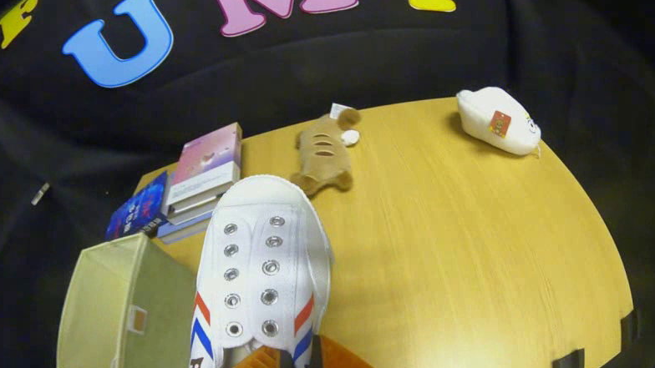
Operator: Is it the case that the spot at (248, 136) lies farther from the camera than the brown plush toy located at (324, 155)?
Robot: Yep
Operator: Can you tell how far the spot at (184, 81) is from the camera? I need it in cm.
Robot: 63.7 centimetres
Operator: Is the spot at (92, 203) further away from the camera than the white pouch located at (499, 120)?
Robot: Yep
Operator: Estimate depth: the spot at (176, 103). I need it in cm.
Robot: 68.2 centimetres
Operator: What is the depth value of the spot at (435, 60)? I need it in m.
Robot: 0.691 metres
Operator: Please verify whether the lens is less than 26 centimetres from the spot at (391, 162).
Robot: Nope
